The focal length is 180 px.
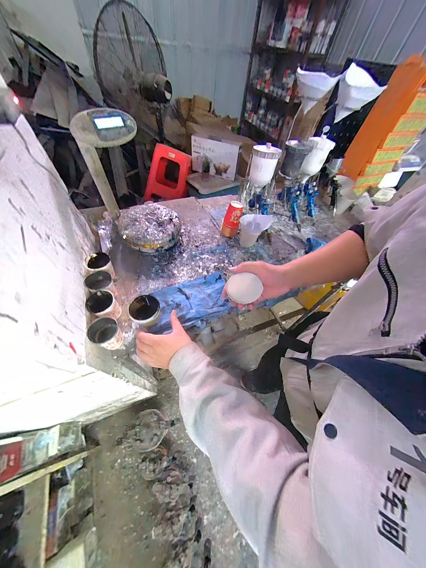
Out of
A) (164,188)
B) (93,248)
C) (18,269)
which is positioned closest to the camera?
(18,269)

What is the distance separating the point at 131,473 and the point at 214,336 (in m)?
0.80

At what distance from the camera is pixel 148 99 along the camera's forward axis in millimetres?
1374

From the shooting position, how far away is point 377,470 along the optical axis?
15.0cm

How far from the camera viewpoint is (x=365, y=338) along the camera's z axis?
0.836 feet

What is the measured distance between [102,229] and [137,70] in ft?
4.29

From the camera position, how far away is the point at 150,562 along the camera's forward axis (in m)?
0.75

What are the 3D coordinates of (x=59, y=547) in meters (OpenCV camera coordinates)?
(-0.510, 0.875, 0.594)

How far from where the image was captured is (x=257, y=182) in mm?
711

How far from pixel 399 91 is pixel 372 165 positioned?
24.5 centimetres

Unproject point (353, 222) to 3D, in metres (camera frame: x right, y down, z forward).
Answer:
(0.683, -0.299, 0.868)

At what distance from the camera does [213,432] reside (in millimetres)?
295

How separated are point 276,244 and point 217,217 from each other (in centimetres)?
29.7

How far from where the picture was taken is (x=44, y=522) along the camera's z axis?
551 mm

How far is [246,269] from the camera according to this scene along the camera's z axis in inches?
14.73

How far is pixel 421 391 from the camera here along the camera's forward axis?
0.14 meters

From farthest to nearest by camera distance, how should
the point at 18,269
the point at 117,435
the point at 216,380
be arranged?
the point at 117,435, the point at 216,380, the point at 18,269

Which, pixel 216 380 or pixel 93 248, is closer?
pixel 216 380

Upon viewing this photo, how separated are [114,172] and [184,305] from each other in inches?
50.05

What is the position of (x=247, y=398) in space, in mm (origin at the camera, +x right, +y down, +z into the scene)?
(66, 221, 345)

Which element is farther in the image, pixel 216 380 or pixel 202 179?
pixel 202 179

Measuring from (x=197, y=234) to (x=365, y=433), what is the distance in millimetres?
726
